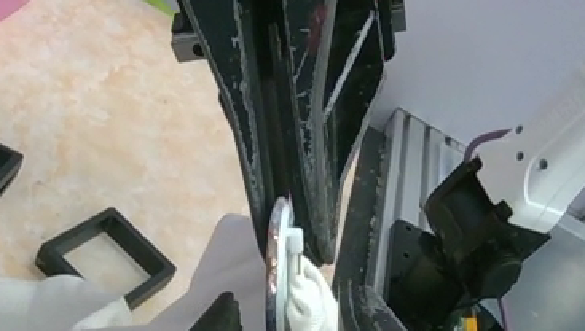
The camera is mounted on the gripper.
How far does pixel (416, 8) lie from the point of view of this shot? It's about 31.2 in away.
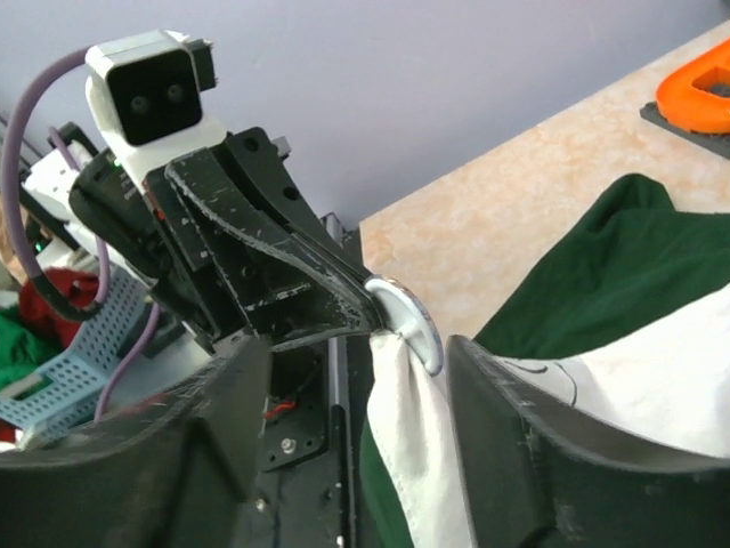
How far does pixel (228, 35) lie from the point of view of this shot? It's about 23.7 in away.
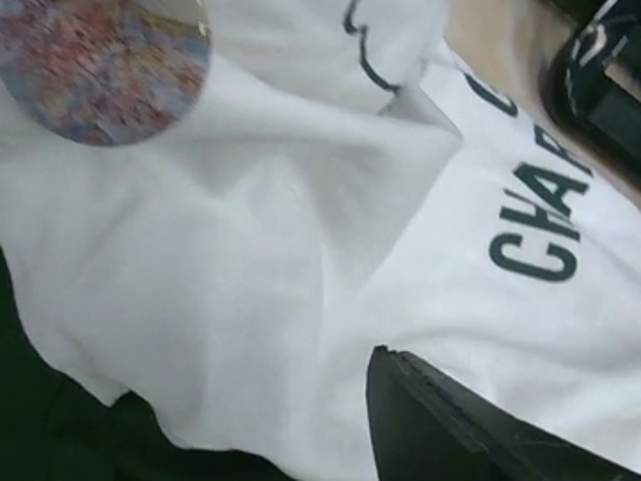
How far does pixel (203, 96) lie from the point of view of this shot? It's about 6.2 in away.
